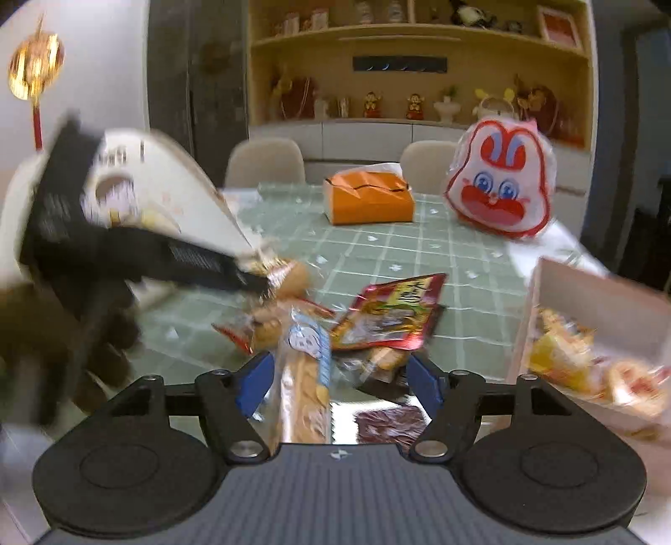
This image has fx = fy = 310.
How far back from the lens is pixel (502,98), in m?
1.166 metres.
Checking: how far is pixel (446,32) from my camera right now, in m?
1.008 metres.
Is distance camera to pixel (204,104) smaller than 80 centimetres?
No.
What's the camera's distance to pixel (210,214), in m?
0.394 metres.
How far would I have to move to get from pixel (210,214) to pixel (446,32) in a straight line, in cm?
137.2 centimetres.
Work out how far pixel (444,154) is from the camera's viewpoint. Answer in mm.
1144 millimetres.
